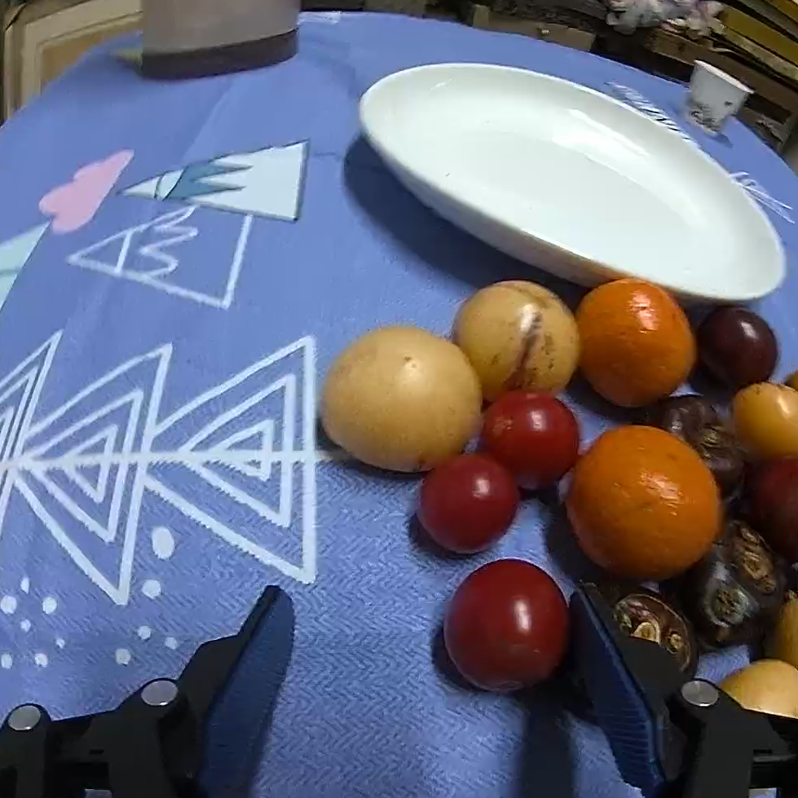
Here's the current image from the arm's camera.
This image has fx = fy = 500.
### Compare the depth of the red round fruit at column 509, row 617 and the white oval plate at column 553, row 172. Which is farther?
The white oval plate is deeper.

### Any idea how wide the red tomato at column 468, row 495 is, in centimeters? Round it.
That'd be about 3 cm.

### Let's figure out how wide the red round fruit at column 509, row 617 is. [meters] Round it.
Approximately 0.03 m.

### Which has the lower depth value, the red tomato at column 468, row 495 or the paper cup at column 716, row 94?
Pretty sure it's the red tomato.

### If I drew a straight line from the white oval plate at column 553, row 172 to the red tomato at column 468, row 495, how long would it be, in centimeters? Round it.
24 cm or so.

